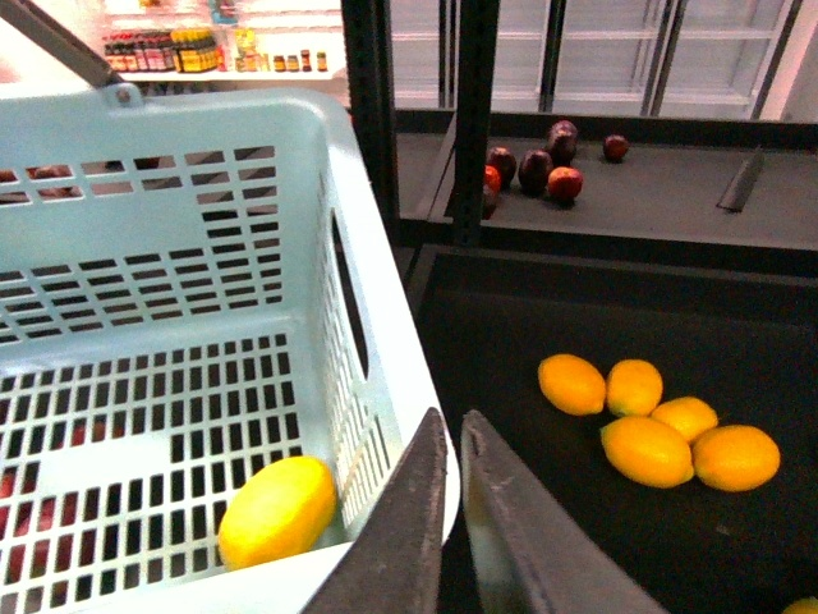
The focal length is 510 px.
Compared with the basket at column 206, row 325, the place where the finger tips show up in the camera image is lower.
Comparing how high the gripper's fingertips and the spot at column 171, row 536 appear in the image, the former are higher.
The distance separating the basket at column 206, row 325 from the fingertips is 36.9 cm.
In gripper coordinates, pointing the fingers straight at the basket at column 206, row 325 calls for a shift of 17.8 cm left and 15.1 cm down.
